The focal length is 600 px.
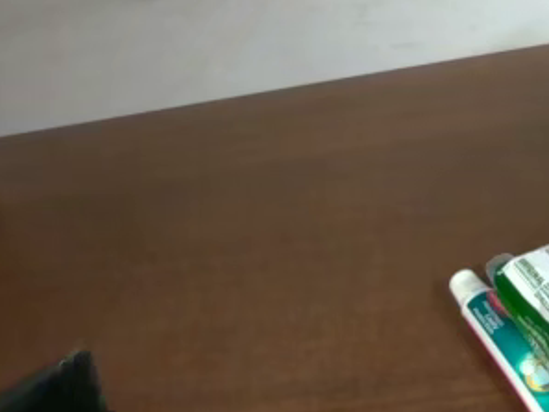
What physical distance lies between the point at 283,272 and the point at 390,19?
31.1 cm

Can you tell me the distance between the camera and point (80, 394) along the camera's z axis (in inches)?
3.83

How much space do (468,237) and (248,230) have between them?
0.529 ft

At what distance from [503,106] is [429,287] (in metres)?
0.219

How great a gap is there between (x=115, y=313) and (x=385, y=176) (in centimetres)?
20.6

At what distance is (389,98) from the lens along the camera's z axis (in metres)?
0.555

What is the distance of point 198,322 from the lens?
383 millimetres

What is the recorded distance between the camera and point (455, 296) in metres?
0.306

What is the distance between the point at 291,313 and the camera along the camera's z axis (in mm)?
362

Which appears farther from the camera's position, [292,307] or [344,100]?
[344,100]

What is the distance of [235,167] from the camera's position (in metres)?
0.534

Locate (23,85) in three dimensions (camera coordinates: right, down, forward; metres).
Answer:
(-0.267, -0.133, 0.712)

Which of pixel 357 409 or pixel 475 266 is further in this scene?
pixel 475 266

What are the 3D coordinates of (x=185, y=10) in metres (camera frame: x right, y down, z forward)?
(-0.086, -0.197, 0.619)

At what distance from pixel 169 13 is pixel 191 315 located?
35.4 cm

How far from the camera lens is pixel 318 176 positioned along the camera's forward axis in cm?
47.9

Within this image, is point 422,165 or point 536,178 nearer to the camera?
point 536,178

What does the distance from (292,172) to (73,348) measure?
7.87 inches

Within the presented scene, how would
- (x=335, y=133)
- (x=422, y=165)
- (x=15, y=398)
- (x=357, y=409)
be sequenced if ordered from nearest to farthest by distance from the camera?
(x=15, y=398), (x=357, y=409), (x=422, y=165), (x=335, y=133)

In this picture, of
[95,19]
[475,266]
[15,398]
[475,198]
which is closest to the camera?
[15,398]

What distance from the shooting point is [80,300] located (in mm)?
441

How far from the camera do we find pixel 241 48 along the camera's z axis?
0.631 metres

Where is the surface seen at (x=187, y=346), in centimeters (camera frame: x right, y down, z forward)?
(-4.8, 8.1, 37.0)
